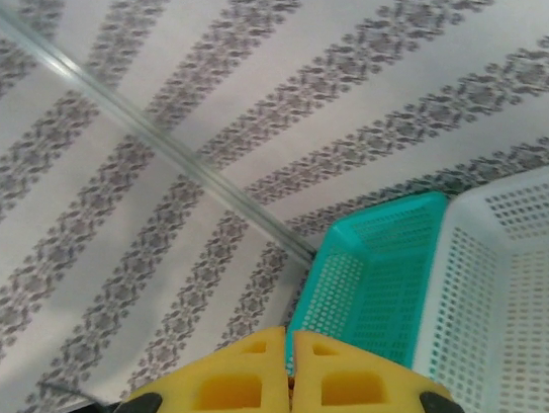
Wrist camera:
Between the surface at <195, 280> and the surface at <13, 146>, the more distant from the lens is the surface at <195, 280>.
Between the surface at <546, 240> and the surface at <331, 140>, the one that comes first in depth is the surface at <546, 240>.
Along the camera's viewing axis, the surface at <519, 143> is 0.533 m out.
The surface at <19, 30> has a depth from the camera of 0.739 m.
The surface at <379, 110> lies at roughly 0.586 m from the camera.
